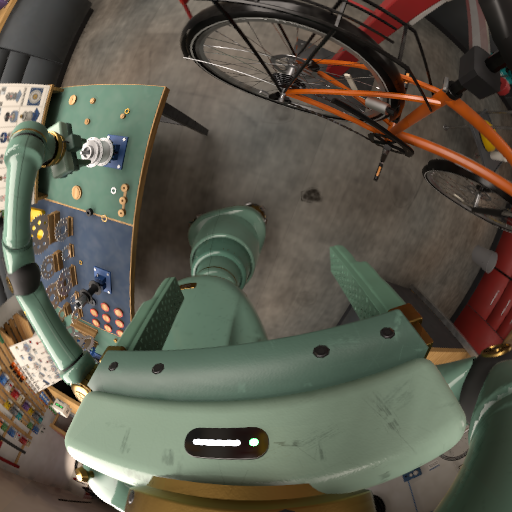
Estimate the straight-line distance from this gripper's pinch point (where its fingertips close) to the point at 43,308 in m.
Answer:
0.490

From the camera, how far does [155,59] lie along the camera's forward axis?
3.156 feet

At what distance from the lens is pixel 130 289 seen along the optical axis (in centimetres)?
70.2

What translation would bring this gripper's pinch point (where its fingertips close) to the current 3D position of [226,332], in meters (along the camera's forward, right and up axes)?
(0.260, -0.056, -0.138)

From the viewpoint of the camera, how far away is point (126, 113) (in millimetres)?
456

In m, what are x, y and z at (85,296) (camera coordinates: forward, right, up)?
(0.560, -0.563, -0.134)

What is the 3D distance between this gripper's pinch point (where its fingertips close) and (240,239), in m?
0.826

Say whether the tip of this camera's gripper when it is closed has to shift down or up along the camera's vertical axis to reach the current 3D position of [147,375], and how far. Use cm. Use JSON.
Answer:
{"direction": "down", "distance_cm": 2.5}

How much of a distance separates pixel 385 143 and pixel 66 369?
3.946 feet

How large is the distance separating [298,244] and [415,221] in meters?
1.041

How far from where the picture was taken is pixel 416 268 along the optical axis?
1.645 metres

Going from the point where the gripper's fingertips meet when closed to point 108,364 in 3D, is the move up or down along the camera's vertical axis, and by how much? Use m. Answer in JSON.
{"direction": "down", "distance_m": 0.027}

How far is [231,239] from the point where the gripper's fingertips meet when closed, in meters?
0.829

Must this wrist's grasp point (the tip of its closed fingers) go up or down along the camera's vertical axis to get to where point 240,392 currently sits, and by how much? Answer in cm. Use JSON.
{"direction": "down", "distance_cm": 2.1}

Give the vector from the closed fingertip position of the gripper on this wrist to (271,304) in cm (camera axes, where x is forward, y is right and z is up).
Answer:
(160.8, 13.0, -38.5)

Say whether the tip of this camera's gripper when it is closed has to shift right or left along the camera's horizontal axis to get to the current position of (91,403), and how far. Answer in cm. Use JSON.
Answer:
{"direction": "left", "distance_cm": 4.9}

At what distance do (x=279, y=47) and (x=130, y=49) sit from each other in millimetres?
1088

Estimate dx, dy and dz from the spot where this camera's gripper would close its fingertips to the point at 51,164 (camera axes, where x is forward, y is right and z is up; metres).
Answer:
(0.096, -0.370, 0.180)

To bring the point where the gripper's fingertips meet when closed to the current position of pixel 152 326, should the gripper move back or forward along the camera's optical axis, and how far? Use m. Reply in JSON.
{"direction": "back", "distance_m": 0.045}

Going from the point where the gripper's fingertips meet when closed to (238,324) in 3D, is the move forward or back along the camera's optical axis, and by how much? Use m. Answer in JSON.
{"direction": "forward", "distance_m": 0.298}
